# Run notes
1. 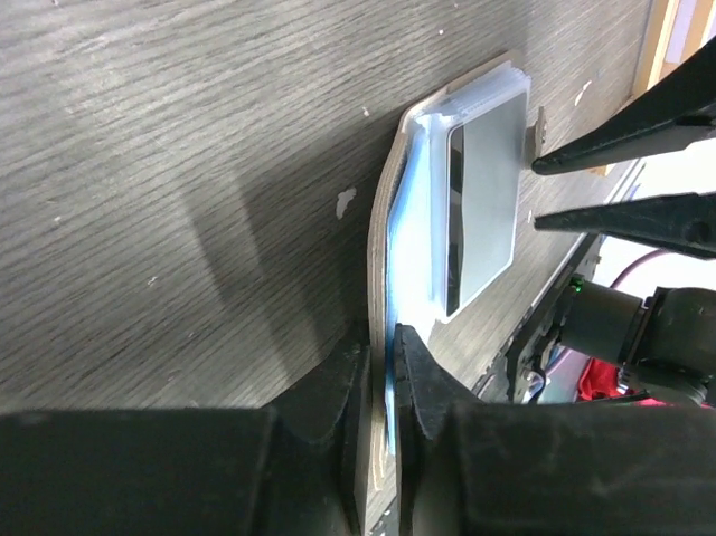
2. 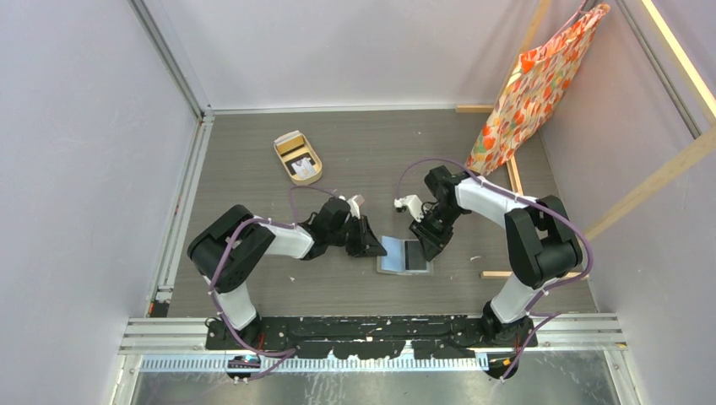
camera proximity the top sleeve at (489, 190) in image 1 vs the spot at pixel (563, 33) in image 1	The top sleeve at (489, 190) in image 1
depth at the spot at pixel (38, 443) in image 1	0.034 m
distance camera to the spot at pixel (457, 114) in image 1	0.163 m
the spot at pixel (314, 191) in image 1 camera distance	0.137 m
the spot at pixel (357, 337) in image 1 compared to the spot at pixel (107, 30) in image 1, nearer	The spot at pixel (107, 30) in image 1
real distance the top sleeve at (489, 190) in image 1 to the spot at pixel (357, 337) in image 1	0.100 m
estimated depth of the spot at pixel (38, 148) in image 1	0.082 m
